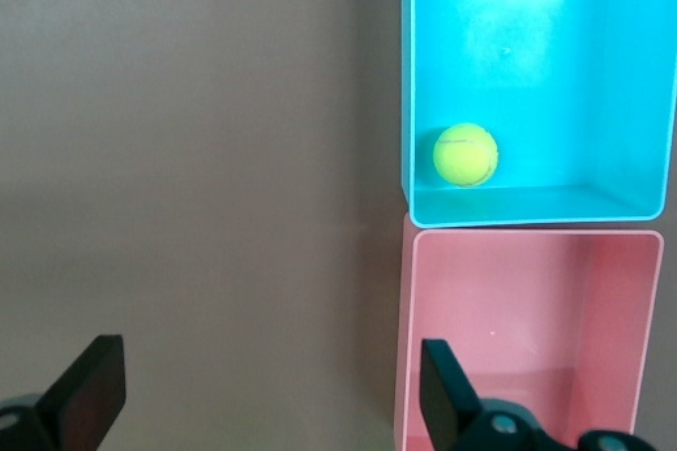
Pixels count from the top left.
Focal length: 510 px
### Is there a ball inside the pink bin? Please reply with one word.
No

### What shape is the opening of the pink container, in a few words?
A rectangle with rounded corners

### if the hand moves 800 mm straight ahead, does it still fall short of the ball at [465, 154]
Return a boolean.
False

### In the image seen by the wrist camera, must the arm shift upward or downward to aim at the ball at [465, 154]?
Up

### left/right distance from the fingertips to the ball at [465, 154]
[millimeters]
169 mm to the right

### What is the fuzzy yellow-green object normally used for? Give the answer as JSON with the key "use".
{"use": "playing tennis"}

